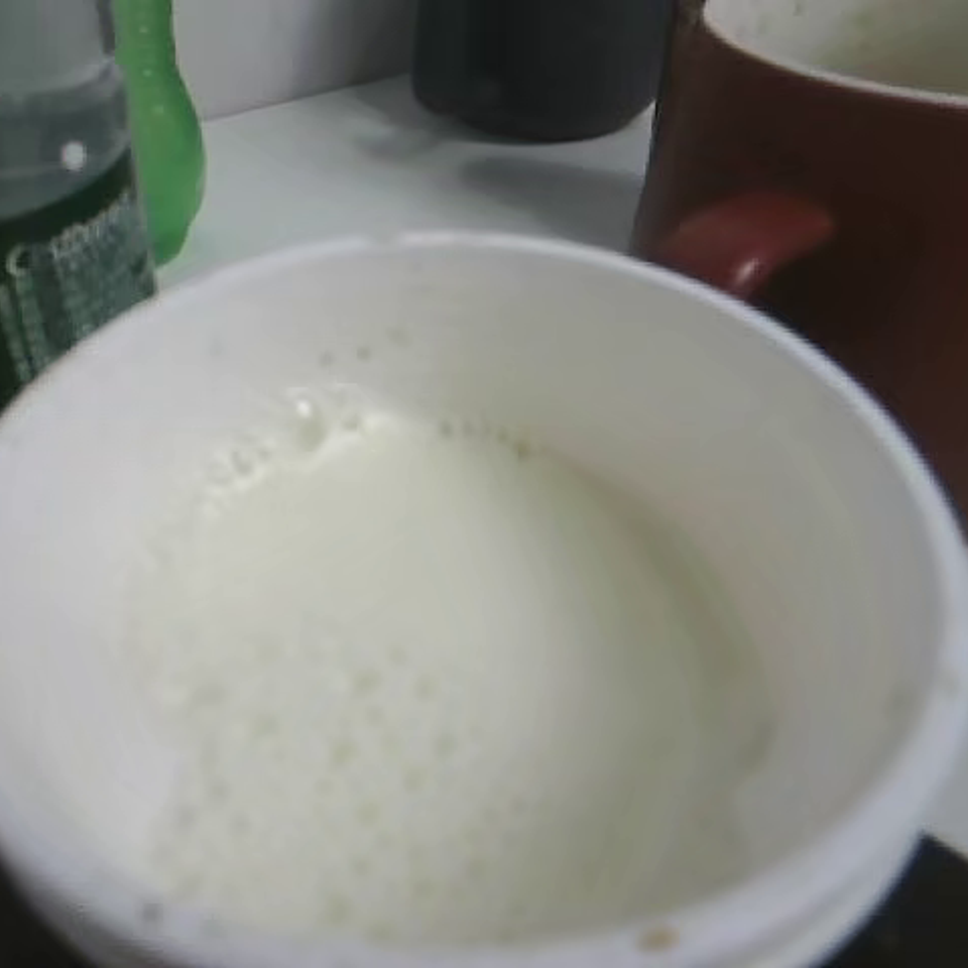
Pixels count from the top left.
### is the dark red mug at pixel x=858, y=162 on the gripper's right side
yep

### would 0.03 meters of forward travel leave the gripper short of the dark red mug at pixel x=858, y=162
yep

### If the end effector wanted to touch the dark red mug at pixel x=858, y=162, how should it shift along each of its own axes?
right: 0.059 meters, up: 0.063 meters and forward: 0.048 meters

